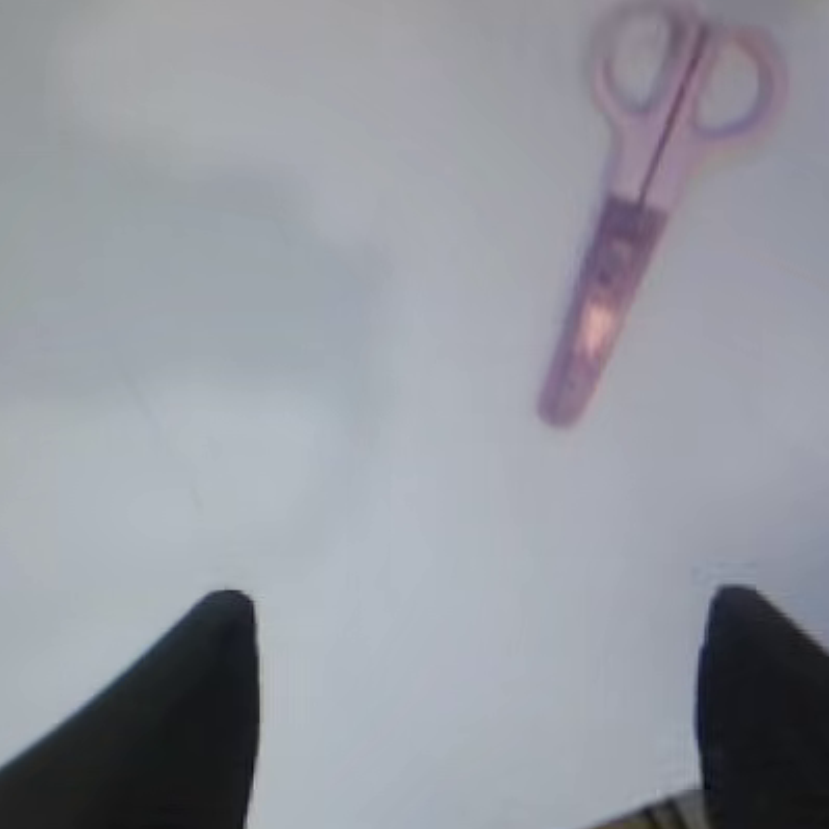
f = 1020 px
* **gripper lateral delta to the pink scissors at (x=645, y=206) (centimeters; count left as positive):** -4.8
* **forward distance from the gripper tips along the tool axis to the pink scissors at (x=645, y=206) (centimeters):** 18.6
